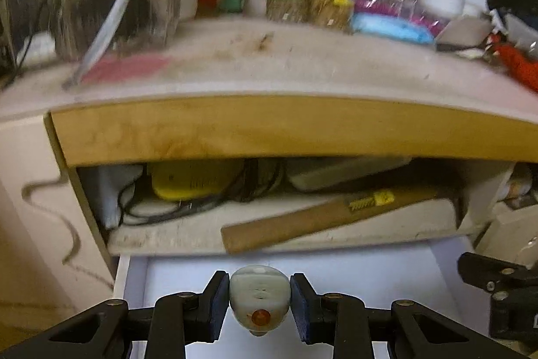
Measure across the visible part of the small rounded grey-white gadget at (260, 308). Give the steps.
Real size ≈ 3.3 cm
Edge pixels: (260, 265), (260, 336)
Size in pixels = 336 - 265 = 71 px
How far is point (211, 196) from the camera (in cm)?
33.4
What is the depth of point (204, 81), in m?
0.201
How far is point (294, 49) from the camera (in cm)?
26.9
